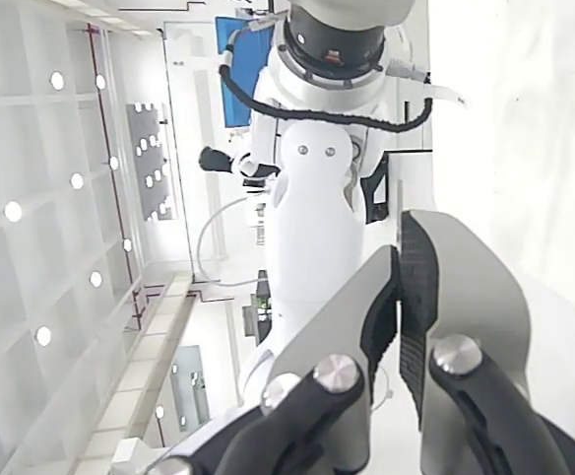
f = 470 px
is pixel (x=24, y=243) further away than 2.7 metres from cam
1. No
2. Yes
2
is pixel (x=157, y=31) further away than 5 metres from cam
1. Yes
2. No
1
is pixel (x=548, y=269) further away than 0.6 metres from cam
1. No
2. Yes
1
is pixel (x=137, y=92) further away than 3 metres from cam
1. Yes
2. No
1
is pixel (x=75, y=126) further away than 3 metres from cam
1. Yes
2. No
1
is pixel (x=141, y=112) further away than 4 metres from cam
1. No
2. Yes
2
